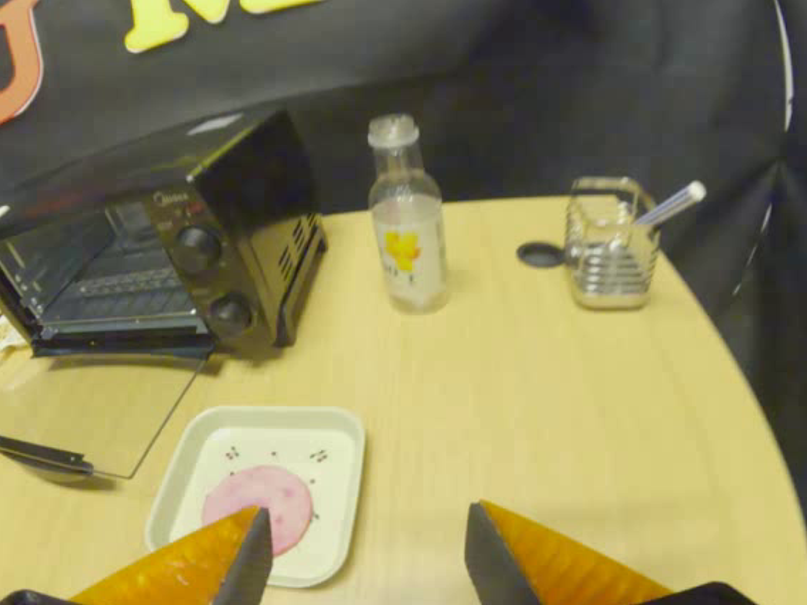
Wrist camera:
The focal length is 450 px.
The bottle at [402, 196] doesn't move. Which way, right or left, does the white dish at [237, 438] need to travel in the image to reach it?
Right
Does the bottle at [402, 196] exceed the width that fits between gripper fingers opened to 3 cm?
Yes
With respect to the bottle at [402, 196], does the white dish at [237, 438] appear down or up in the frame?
Down
